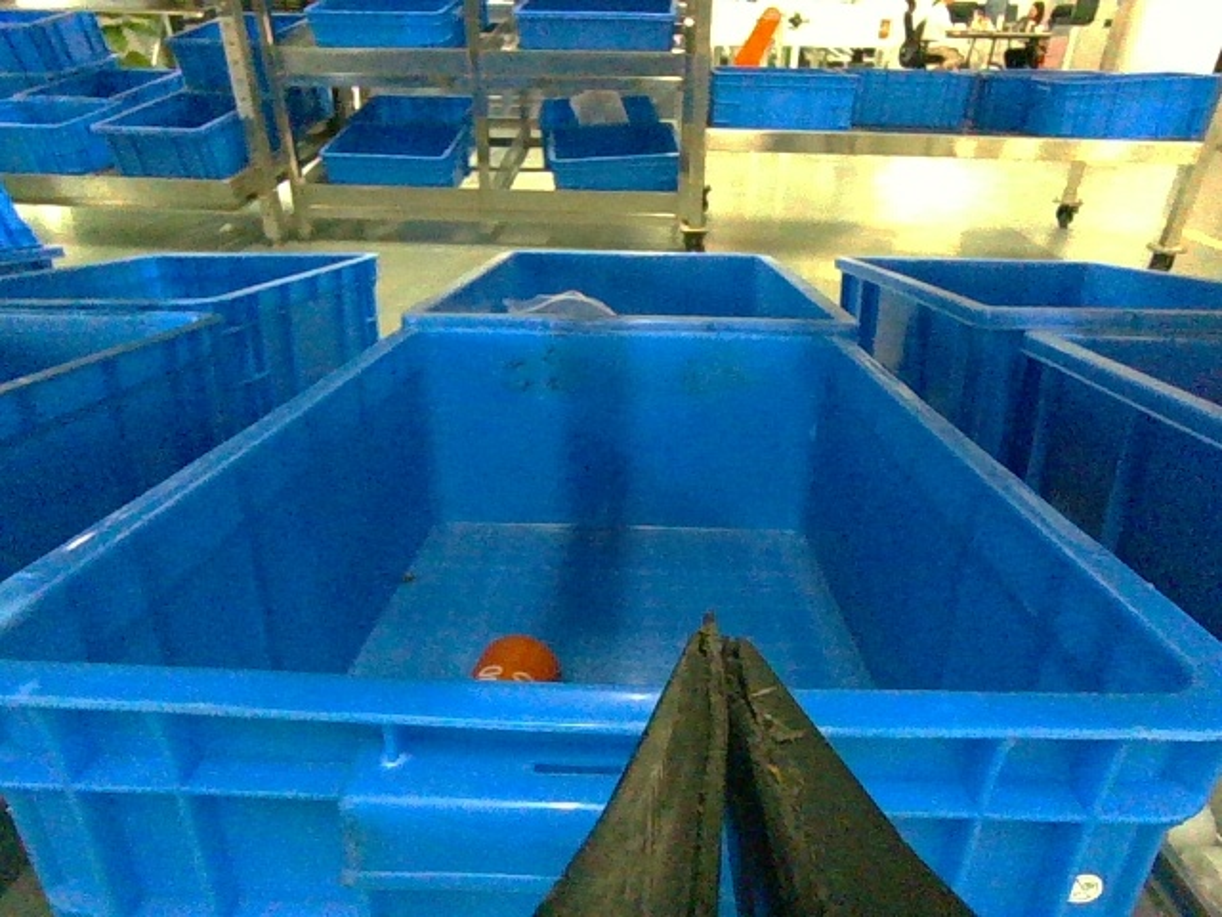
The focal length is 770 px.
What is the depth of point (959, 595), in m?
0.32
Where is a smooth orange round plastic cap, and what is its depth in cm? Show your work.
Position in the image: (516, 658)
Edge pixels: (480, 658), (556, 658)
Size in pixels = 556 − 480 = 76 px
Physical size ≈ 3.9 cm
Distance = focal length × physical size / size in pixels = 770 × 3.9 / 76 = 39.5 cm
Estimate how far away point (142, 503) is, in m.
0.26
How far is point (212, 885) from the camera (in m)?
0.19
